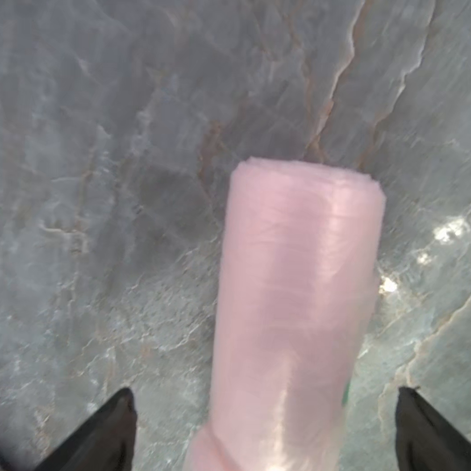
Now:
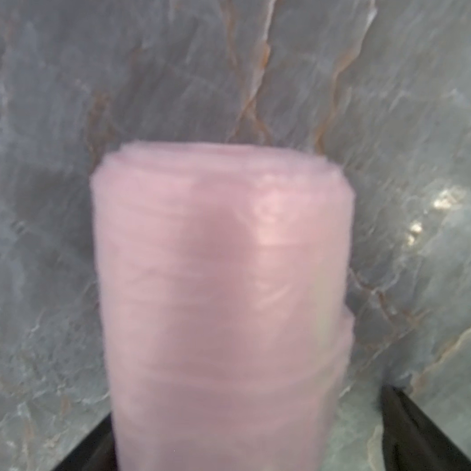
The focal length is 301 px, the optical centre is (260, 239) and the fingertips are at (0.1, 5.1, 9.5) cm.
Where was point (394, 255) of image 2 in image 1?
[407, 249]
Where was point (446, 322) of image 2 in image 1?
[442, 302]
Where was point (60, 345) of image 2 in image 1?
[150, 301]
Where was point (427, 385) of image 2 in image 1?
[426, 351]
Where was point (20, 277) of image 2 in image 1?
[131, 246]
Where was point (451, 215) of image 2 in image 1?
[448, 223]
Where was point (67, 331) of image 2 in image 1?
[158, 290]
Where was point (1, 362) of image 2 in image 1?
[102, 312]
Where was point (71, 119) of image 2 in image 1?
[191, 138]
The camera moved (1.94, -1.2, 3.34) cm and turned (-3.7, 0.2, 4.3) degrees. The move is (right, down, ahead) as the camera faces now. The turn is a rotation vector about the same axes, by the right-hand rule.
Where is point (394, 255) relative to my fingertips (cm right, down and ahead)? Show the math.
Same point in image 1: (407, 249)
Lens distortion: small
With the camera's turn undone = (407, 249) rotated by (3.7, -0.2, -4.3) degrees = (405, 219)
Parallax in y = 219 − 255 = -36 px
Pixels from centre = 219 − 239 = -20 px
Depth = (focal length × move down − pixels from centre × move ahead) / parallax = (301 × (-1.2) − (-20) × 3.34) / (-36) = (-361.2 − (-66.8)) / (-36) = -294.4 / (-36) = 8.2 cm
Right of the camera = (x − centre x) × depth / focal length = (394 − 260) × 8.2 / 301 = 3.7 cm
Down from the camera = (y − centre y) × depth / focal length = (255 − 239) × 8.2 / 301 = 0.4 cm
Offset = (right, down, depth) − fingertips = (3.7, 0.4, 8.2) − (0.1, 5.1, 9.5) = (3.6, -4.7, -1.3) cm
Is that point where the fingertips would close? no
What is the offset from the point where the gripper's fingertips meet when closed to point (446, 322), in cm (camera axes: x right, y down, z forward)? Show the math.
Same point in image 1: (442, 302)
Lens distortion: small
With the camera's turn undone = (442, 302) rotated by (3.7, -0.2, -4.3) degrees = (442, 268)
Parallax in y = 268 − 322 = -54 px
Pixels from centre = 268 − 239 = 29 px
Depth = (focal length × move down − pixels from centre × move ahead) / parallax = (301 × (-1.2) − 29 × 3.34) / (-54) = (-361.2 − 96.86) / (-54) = -458.06 / (-54) = 8.5 cm
Right of the camera = (x − centre x) × depth / focal length = (446 − 260) × 8.5 / 301 = 5.3 cm
Down from the camera = (y − centre y) × depth / focal length = (322 − 239) × 8.5 / 301 = 2.3 cm
Offset = (right, down, depth) − fingertips = (5.3, 2.3, 8.5) − (0.1, 5.1, 9.5) = (5.2, -2.8, -1.0) cm
Is that point where the fingertips would close? no
